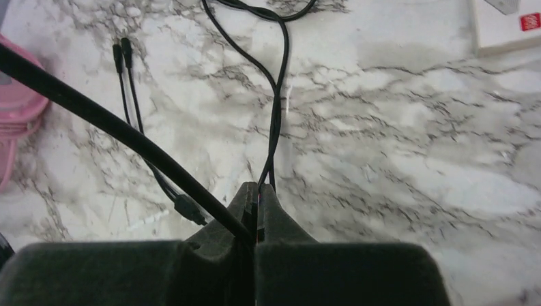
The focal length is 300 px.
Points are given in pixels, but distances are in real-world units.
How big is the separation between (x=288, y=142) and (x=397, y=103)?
0.079m

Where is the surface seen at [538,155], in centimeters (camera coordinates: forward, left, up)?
(15.5, -14.2, -0.1)

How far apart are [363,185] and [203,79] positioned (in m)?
0.166

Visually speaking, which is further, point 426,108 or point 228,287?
point 426,108

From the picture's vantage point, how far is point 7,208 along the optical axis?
0.400m

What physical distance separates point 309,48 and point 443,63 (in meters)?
0.091

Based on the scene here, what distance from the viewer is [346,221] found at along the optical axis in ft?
0.644

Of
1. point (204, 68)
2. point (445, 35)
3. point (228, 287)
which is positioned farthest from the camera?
point (204, 68)

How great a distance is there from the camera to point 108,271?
0.104ft

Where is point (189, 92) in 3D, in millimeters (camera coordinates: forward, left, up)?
(272, 75, 56)

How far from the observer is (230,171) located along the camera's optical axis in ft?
0.794

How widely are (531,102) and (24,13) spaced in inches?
24.10

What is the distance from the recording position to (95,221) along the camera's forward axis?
31.3cm

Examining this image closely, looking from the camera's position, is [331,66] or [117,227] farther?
[117,227]

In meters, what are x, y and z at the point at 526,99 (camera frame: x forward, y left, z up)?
(0.160, -0.140, 0.029)

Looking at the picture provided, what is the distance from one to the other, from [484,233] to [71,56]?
0.455m

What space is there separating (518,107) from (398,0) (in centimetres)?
9.9

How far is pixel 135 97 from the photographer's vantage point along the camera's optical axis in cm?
30.4

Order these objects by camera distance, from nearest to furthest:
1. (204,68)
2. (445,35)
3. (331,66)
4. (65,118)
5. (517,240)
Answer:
(517,240), (445,35), (331,66), (204,68), (65,118)

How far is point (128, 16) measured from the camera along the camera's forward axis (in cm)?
32.5

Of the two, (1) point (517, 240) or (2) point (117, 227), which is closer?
(1) point (517, 240)

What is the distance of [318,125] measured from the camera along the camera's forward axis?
21.2 centimetres

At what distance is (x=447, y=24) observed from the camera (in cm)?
18.1
